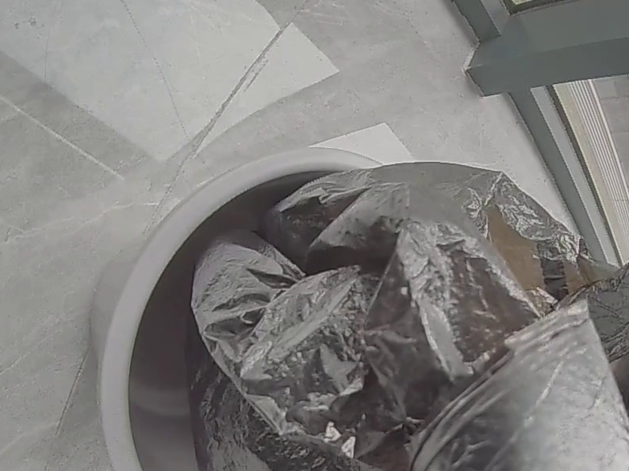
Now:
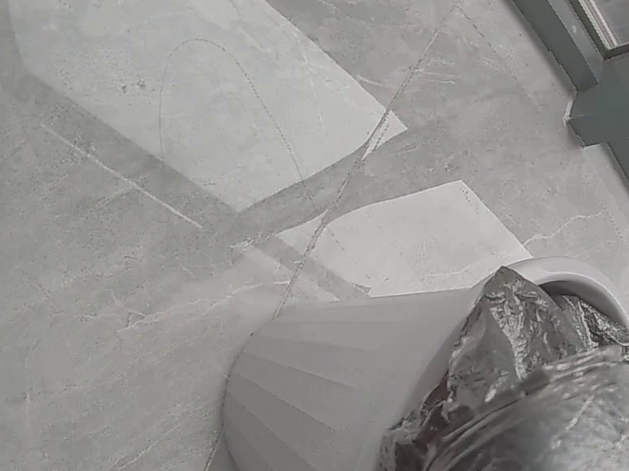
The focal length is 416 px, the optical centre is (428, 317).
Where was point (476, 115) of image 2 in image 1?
[364, 57]
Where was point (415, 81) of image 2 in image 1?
[301, 21]
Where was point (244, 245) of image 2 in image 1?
[116, 167]
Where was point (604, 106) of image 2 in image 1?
[506, 56]
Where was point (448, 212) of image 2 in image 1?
[326, 146]
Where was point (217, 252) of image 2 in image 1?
[91, 174]
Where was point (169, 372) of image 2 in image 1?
[44, 284]
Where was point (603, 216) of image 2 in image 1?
[501, 166]
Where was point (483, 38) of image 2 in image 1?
out of view
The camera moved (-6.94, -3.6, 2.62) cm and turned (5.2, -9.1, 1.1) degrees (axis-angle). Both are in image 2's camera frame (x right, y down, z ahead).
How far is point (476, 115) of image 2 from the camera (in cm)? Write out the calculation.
Same point in image 1: (364, 57)
Lens distortion: too large to triangulate
Depth ≈ 48.3 cm
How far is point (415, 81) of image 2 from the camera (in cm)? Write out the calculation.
Same point in image 1: (301, 21)
Lens distortion: too large to triangulate
Depth ≈ 41.7 cm
